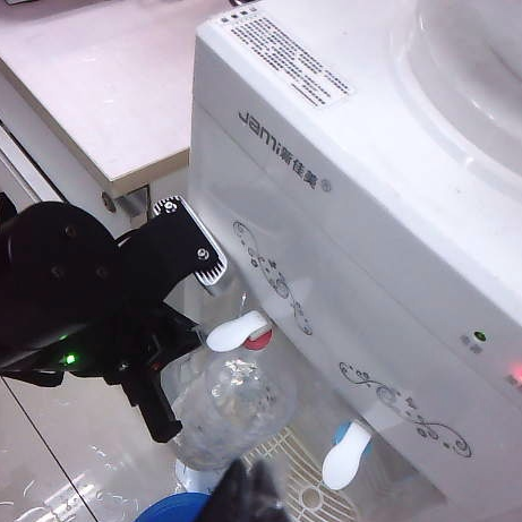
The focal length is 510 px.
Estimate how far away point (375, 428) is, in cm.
31.8
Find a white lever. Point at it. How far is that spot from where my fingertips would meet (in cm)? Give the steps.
Where the fingertips would meet: pixel (243, 470), depth ≈ 9.6 cm
White lever: pixel (342, 461), depth ≈ 31.7 cm
Forward = object depth - fingertip depth = 31.7 - 9.6 = 22.1 cm
Right of the fingertips ≈ 4.0 cm
Down from the fingertips ≈ 8.0 cm
Distance = sqrt(forward^2 + right^2 + down^2) = sqrt(22.1^2 + 4.0^2 + 8.0^2) = 23.8 cm
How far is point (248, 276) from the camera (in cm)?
34.8
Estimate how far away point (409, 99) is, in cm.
25.6
